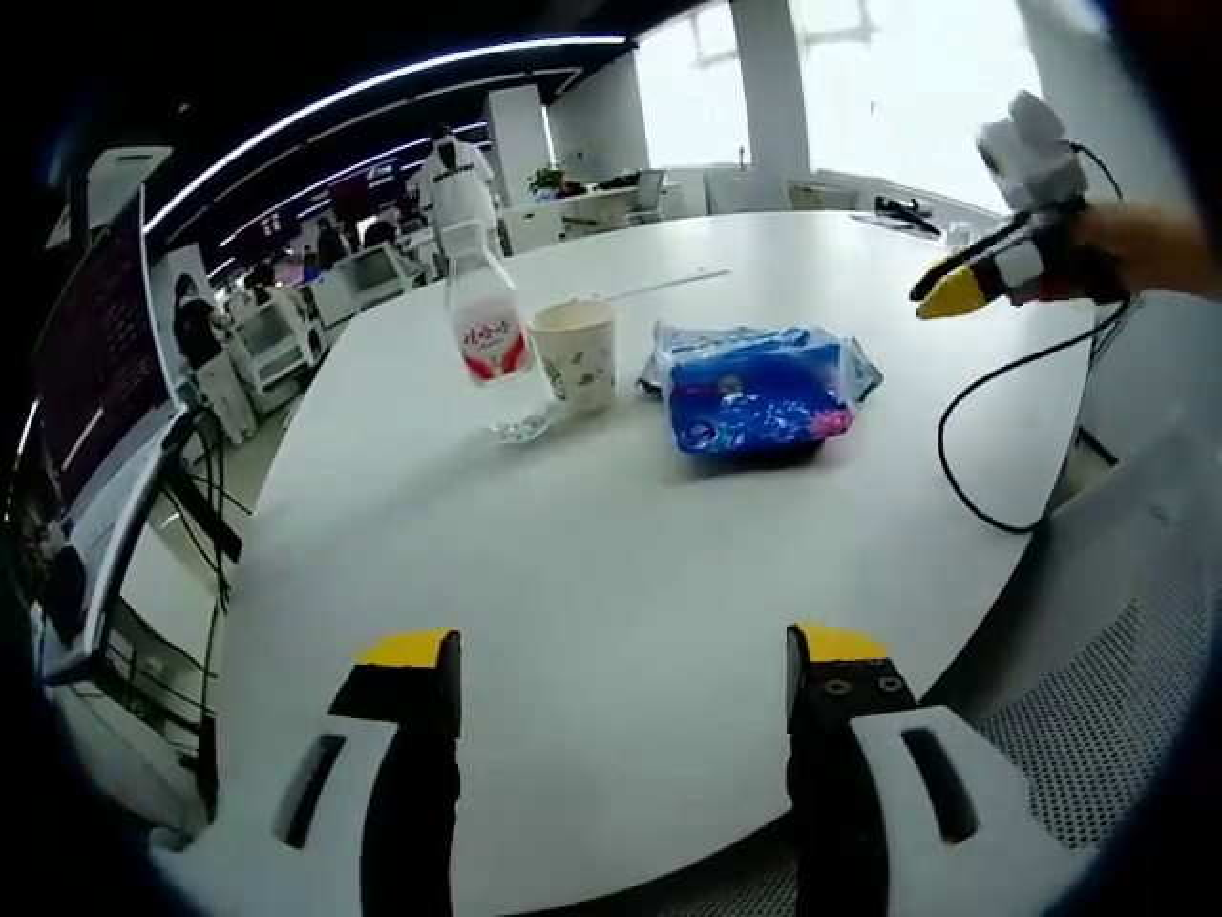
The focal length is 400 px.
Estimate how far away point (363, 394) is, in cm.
46.3
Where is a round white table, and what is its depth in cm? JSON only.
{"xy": [573, 612], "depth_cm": 20.4}
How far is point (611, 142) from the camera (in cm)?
429.6
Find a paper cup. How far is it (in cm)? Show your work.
Pixel: (577, 356)
Edges: (543, 363), (614, 351)
Apparent size = sqrt((614 - 543)^2 + (363 - 351)^2) = 72 px
Real size: about 5.7 cm
Distance = focal length * real size / apparent size = 400 * 5.7 / 72 = 31.7 cm
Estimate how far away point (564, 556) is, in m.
0.23
